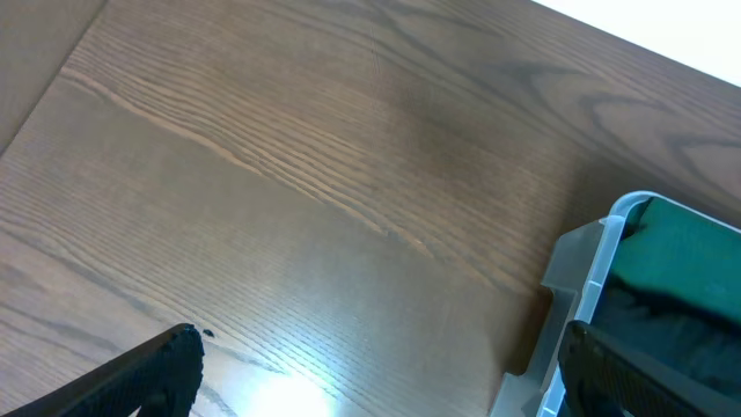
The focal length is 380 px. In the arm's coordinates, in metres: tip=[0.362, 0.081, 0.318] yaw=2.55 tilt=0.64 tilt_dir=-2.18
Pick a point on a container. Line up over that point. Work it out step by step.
Container: pixel (577, 278)
Spot straight below the gripper: (366, 294)
Error right in the image ≈ 0.182 m
Error up in the image ≈ 0.019 m
Image right, in the arm's axes = (cos(yaw), sin(yaw)) = (cos(2.55), sin(2.55)) = (-0.830, 0.558)
Image up, in the arm's axes = (-sin(yaw), cos(yaw)) = (-0.558, -0.830)
Move = error right · image right + error up · image up = 0.182 · (-0.830, 0.558) + 0.019 · (-0.558, -0.830) = (-0.162, 0.086) m
Goal = tip + move = (0.362, 0.081) + (-0.162, 0.086) = (0.200, 0.167) m
Length of the move = √((-0.162)² + 0.086²) = 0.183 m
Lined up to begin with (within 0.02 m)? 0.183 ≥ 0.02, so no
